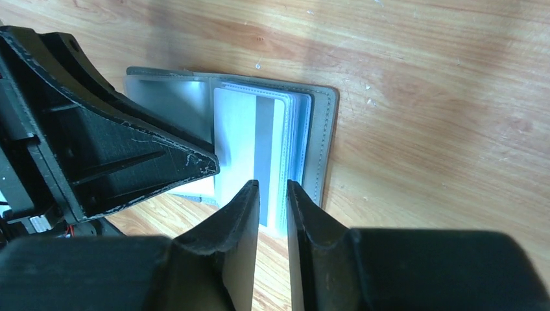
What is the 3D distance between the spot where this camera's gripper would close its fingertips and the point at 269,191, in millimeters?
26

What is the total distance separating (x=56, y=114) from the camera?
142 mm

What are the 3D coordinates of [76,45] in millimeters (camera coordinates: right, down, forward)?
(-122, -68, 171)

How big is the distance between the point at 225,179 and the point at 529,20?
173mm

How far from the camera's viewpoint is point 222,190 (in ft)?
0.66

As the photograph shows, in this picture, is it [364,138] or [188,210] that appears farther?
[188,210]

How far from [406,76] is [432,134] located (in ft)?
0.10

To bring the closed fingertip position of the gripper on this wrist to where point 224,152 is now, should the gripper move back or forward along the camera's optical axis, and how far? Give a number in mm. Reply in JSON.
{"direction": "forward", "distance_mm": 39}

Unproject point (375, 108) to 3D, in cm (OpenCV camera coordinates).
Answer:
(5.3, -2.3, 14.2)

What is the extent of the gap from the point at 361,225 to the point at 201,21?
16.8 cm

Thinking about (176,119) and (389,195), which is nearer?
(389,195)

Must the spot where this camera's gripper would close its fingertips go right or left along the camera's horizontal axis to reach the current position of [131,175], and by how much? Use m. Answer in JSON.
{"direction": "left", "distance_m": 0.078}

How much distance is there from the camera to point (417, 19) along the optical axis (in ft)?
0.40

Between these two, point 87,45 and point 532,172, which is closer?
point 532,172

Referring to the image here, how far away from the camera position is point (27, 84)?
0.13 meters

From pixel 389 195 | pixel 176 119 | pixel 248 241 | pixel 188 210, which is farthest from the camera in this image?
pixel 188 210

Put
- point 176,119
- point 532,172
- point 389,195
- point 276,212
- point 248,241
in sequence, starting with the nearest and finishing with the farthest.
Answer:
1. point 248,241
2. point 532,172
3. point 389,195
4. point 276,212
5. point 176,119

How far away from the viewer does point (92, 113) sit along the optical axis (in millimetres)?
147

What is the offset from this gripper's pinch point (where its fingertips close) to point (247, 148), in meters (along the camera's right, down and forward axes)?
(-0.010, -0.021, 0.025)

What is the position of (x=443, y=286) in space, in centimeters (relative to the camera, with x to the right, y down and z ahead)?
(1.9, 1.4, 3.0)

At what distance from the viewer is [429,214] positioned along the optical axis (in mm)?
142

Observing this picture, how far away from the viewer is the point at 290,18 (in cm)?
15.2

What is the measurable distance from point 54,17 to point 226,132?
262mm

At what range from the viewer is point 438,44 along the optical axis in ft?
0.39

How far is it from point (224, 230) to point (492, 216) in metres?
0.12

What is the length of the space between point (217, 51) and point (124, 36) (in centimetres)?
10.7

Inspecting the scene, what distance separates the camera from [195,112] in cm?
19.0
